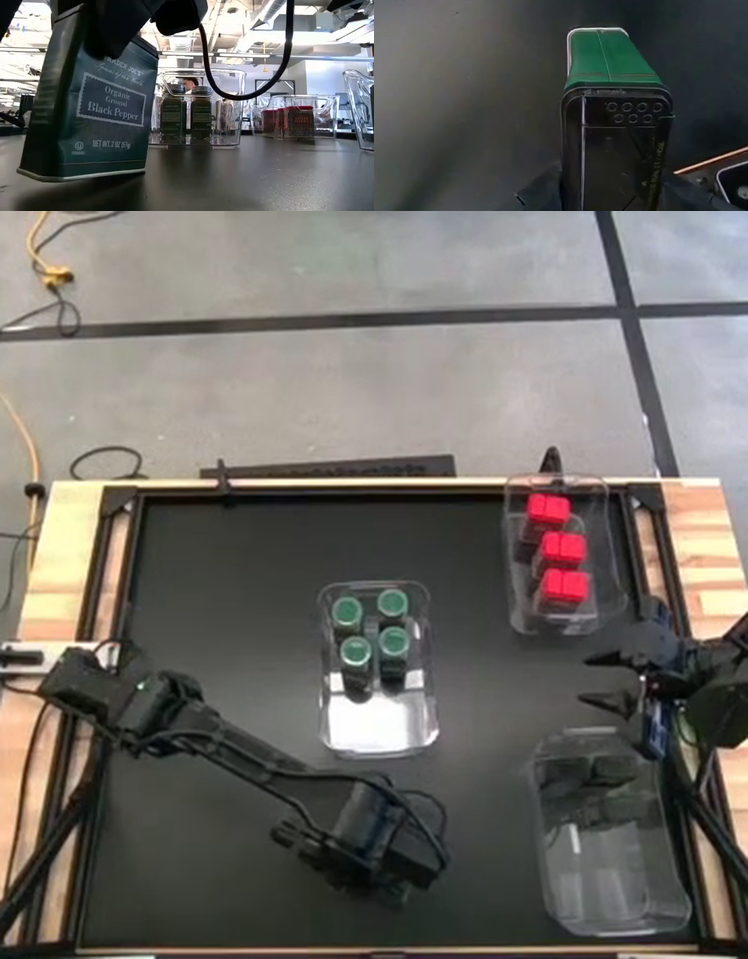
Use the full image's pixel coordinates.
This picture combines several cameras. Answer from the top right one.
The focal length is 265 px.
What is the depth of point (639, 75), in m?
0.078
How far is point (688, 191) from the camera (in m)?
0.077
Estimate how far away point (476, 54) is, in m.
0.150
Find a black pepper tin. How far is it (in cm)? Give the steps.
Pixel: (616, 127)
Edges: (561, 131), (669, 132)
Span in the image = √((669 - 561)² + (132 - 131)²) = 108 px
True span ≈ 3.1 cm
Distance from the camera = focal length · true span / span in the image = 265 · 3.1 / 108 = 7.6 cm
